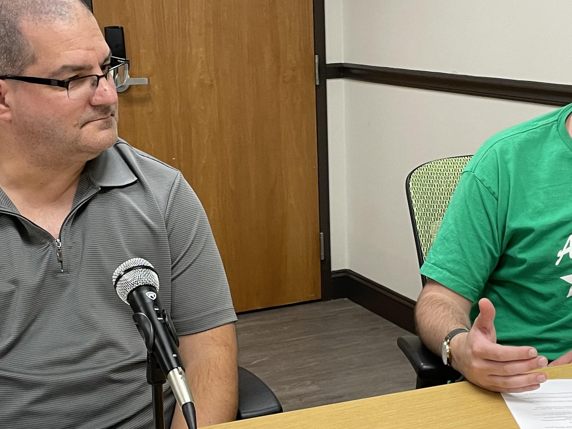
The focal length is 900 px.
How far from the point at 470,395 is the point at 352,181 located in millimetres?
2828

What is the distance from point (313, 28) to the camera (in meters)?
4.05

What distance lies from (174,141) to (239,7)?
2.06ft

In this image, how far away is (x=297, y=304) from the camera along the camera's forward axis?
168 inches

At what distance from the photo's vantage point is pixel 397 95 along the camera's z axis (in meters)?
3.75

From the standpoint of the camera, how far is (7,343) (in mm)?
1561

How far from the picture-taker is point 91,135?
1.60 m

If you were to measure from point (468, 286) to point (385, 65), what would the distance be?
85.6 inches

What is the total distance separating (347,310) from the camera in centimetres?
416

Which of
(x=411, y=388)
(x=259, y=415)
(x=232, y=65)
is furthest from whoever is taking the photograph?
(x=232, y=65)

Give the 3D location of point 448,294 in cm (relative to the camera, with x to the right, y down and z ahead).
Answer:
(33, 16, 178)

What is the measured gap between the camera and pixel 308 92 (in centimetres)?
409

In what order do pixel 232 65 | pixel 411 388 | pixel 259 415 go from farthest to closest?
pixel 232 65
pixel 411 388
pixel 259 415

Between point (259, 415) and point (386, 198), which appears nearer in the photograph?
point (259, 415)

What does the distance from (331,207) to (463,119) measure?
1.08 meters

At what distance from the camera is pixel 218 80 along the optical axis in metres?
3.90

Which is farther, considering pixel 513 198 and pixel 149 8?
pixel 149 8

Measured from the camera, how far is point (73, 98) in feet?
5.23

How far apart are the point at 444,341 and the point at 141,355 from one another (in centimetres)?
55

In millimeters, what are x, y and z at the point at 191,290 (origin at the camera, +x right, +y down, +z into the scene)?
(-179, 146, 1718)

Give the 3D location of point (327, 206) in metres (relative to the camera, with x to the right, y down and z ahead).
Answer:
(0.20, -0.04, 4.23)

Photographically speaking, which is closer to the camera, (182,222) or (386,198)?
(182,222)

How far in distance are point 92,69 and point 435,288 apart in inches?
30.7
